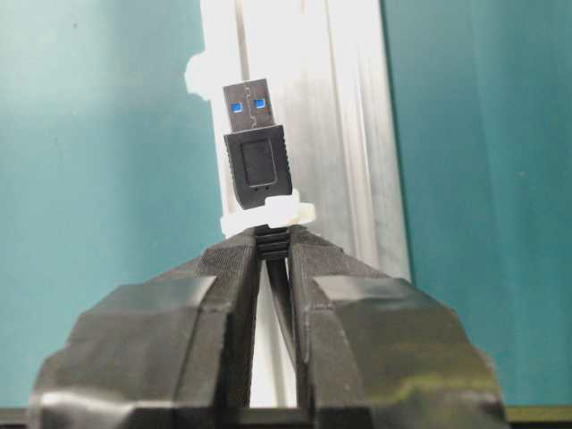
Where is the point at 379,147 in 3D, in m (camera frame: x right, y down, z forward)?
(0.034, -0.026, 0.202)

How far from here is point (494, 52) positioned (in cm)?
22.6

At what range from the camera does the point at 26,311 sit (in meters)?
0.21

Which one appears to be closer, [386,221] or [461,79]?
[386,221]

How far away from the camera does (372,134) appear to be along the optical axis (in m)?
0.20

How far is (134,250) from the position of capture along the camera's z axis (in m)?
0.21

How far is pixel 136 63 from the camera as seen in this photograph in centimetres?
21.6

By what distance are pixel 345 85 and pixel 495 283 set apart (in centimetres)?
9.6

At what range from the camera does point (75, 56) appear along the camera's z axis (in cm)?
21.4

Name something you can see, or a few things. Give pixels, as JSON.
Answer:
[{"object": "USB cable", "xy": [265, 234]}]

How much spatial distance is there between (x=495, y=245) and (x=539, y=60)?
0.07m

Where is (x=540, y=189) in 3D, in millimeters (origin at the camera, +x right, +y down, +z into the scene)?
(101, -13, 226)

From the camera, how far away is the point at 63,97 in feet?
0.70

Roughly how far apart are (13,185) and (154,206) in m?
0.05

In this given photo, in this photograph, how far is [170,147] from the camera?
0.709 ft

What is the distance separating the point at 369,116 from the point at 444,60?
0.154 ft
